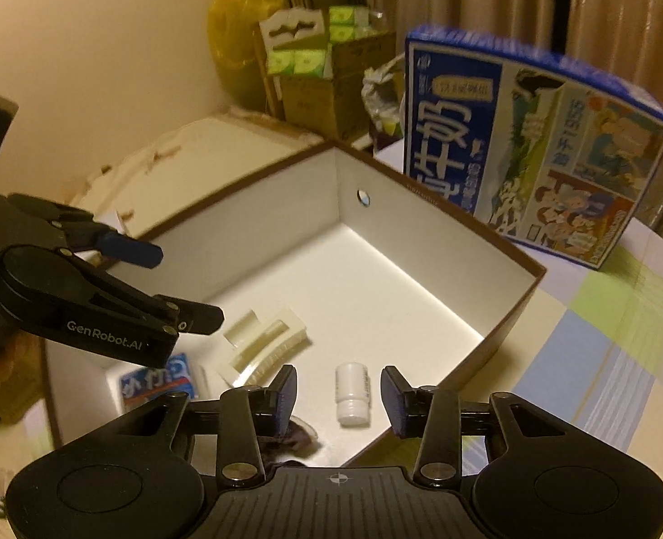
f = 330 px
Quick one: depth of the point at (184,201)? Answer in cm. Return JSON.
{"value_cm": 100.2}
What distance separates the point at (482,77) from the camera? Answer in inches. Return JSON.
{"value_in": 10.2}
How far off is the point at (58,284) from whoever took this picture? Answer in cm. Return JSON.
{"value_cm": 10.1}
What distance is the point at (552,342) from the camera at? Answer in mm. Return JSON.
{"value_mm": 290}
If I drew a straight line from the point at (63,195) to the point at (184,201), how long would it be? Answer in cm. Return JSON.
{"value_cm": 81.2}
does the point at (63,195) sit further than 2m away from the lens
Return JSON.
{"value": false}
